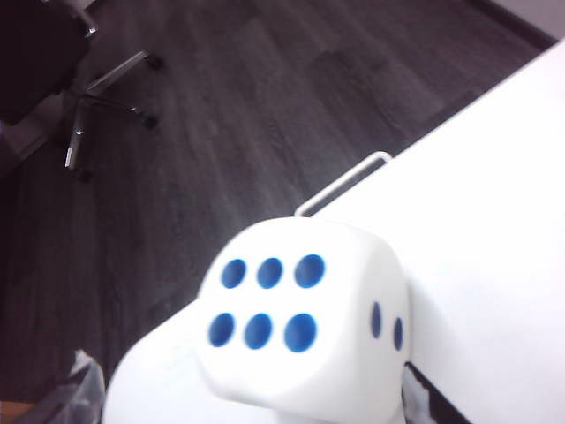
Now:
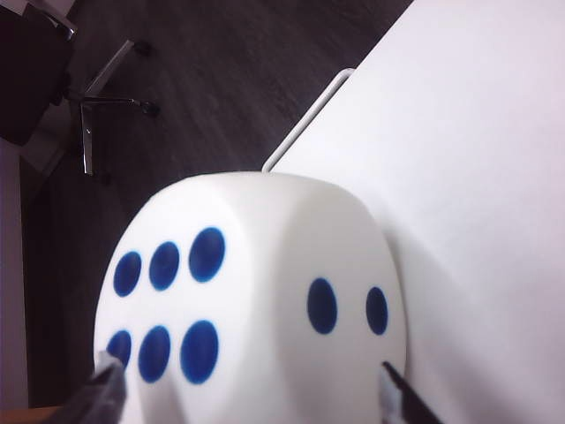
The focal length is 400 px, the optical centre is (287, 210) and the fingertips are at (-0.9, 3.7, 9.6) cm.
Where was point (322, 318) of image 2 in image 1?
[375, 328]
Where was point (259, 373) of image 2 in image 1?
[344, 353]
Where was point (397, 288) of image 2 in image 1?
[408, 321]
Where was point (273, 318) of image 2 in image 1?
[354, 320]
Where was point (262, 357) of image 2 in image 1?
[347, 344]
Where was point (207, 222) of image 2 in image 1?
[309, 250]
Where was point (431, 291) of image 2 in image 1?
[433, 328]
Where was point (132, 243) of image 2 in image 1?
[238, 253]
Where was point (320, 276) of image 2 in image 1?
[376, 301]
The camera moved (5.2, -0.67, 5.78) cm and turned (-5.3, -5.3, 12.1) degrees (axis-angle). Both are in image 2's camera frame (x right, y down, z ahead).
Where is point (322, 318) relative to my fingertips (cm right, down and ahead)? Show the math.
In image 1: (375, 328)
Lens distortion: small
Without the rotation = (375, 328) rotated by (5.3, 5.3, -12.1) degrees = (432, 267)
Disparity in x = 432 - 322 = 110 px
Pixels from centre = 432 - 287 = 145 px
Depth = (focal length * move right - pixels from centre * move ahead) / disparity = (400 * 5.2 - 145 * 5.78) / 110 = (2080 - 838.1) / 110 = 1241.9 / 110 = 11.3 cm
Right of the camera = (x - centre x) * depth / focal length = (322 - 287) * 11.3 / 400 = 1.0 cm
Down from the camera = (y - centre y) * depth / focal length = (318 - 210) * 11.3 / 400 = 3.1 cm
From the fingertips = (right, down, depth) - fingertips = (1.0, 3.1, 11.3) - (-0.9, 3.7, 9.6) = (1.9, -0.6, 1.7) cm
If I closed now, would that point be between the fingertips? no
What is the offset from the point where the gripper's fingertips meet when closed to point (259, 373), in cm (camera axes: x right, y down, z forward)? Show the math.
In image 1: (344, 353)
Lens distortion: small
Without the rotation = (344, 353) rotated by (5.3, 5.3, -12.1) degrees = (405, 296)
Disparity in x = 405 - 259 = 146 px
Pixels from centre = 405 - 287 = 118 px
Depth = (focal length * move right - pixels from centre * move ahead) / disparity = (400 * 5.2 - 118 * 5.78) / 146 = (2080 - 682.04) / 146 = 1397.96 / 146 = 9.6 cm
Right of the camera = (x - centre x) * depth / focal length = (259 - 287) * 9.6 / 400 = -0.7 cm
Down from the camera = (y - centre y) * depth / focal length = (373 - 210) * 9.6 / 400 = 3.9 cm
From the fingertips = (right, down, depth) - fingertips = (-0.7, 3.9, 9.6) - (-0.9, 3.7, 9.6) = (0.2, 0.2, 0.0) cm
If I closed now, would that point be between the fingertips? yes
